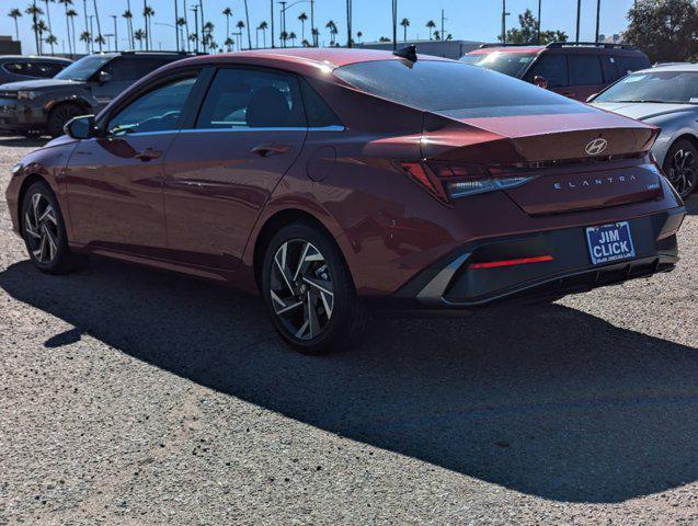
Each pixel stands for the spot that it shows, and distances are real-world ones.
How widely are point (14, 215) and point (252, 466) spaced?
443 centimetres

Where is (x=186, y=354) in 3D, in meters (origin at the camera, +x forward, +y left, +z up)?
(4.74, 0.90, -0.51)

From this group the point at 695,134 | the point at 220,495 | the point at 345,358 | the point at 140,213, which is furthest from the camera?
the point at 695,134

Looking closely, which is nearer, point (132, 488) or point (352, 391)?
point (132, 488)

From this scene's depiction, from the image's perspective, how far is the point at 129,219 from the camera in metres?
5.67

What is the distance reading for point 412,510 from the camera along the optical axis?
9.83 ft

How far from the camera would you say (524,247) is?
394 cm

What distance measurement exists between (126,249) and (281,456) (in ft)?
9.14

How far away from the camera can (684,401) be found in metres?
3.96

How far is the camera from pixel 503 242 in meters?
3.89

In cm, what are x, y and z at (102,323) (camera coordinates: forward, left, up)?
(533, 154, -38)

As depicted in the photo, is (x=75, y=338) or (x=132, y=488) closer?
(x=132, y=488)

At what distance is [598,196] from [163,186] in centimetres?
264

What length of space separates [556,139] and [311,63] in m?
1.49

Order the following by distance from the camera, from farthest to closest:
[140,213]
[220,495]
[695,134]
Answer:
[695,134], [140,213], [220,495]

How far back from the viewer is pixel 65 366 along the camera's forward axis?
14.8 ft

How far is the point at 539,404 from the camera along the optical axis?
3943 millimetres

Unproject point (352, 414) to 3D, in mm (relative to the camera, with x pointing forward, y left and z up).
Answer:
(3867, -15, -690)

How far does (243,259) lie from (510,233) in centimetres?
166

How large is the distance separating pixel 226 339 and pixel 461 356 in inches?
54.8

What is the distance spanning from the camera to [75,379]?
4328 millimetres

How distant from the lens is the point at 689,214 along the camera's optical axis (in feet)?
30.2

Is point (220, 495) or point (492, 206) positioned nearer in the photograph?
point (220, 495)
